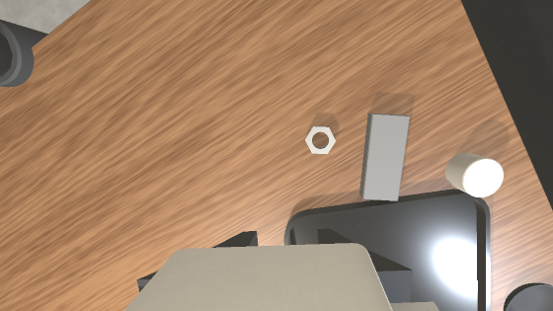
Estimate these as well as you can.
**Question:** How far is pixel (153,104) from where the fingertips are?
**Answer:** About 15.0 inches from pixel (153,104).

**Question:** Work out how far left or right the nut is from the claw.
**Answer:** About 1.6 inches to the right, I think.

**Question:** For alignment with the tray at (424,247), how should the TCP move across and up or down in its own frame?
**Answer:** Correction is 8.0 inches to the right and 6.6 inches down.

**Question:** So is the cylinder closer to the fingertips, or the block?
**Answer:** Looks like the block.

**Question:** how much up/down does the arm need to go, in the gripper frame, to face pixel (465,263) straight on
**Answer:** 7.7 inches down.

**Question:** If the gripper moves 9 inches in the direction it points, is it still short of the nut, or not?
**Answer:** yep

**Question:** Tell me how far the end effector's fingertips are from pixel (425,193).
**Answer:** Approximately 14.2 inches.

